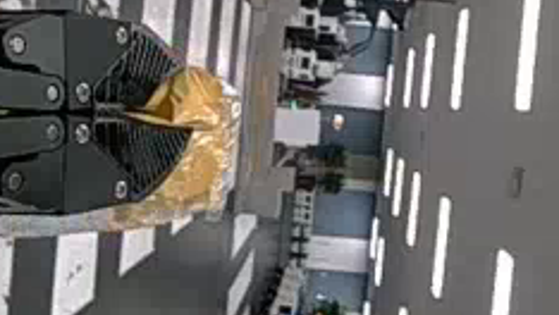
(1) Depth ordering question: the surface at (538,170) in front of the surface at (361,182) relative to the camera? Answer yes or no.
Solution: yes
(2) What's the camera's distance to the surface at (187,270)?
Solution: 16.0 ft
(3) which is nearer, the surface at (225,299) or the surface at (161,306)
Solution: the surface at (161,306)
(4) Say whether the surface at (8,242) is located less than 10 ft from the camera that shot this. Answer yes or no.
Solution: yes
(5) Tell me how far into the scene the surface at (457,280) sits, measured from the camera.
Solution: 18.6 ft
